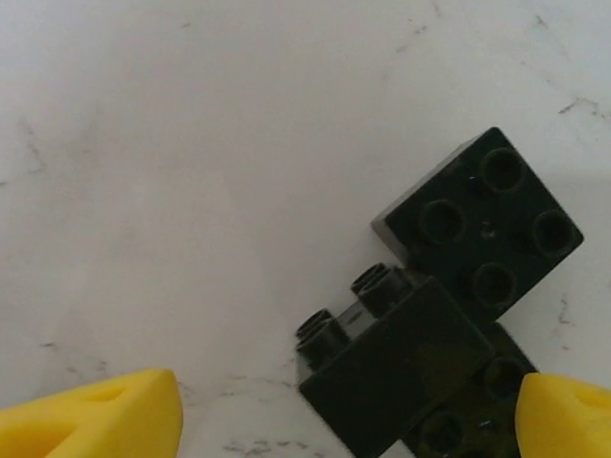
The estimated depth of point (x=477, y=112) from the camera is 0.121 meters.
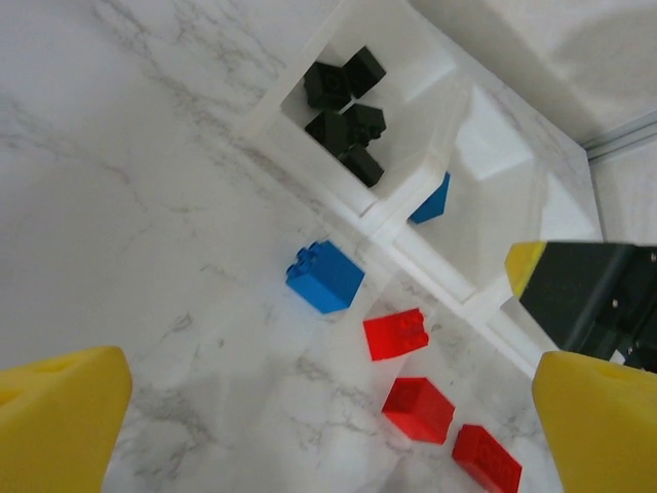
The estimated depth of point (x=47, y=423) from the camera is 0.070 meters.
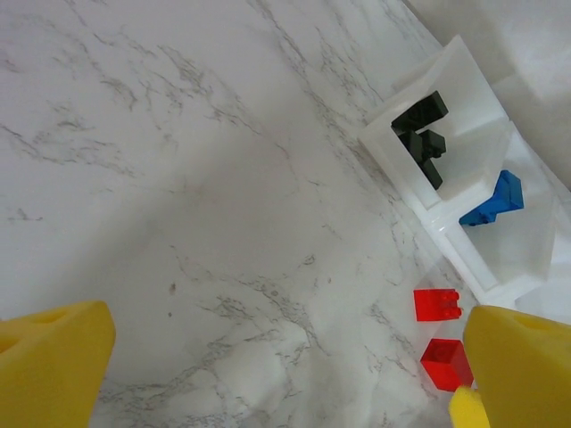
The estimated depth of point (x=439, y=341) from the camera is 0.353 meters.
